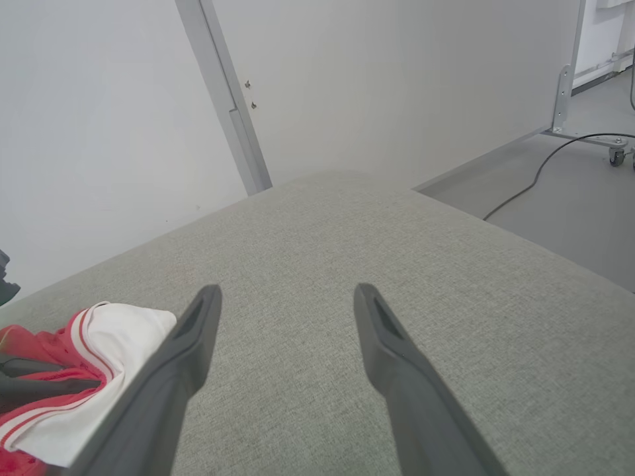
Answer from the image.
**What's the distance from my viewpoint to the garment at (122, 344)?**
around 22.0 cm

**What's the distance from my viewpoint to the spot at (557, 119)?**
around 116.1 cm

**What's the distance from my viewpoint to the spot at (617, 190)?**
around 93.3 cm

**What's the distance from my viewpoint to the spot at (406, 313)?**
around 24.7 cm

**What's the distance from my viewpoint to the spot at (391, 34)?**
around 74.6 cm

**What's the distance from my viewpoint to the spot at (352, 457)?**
around 17.9 cm

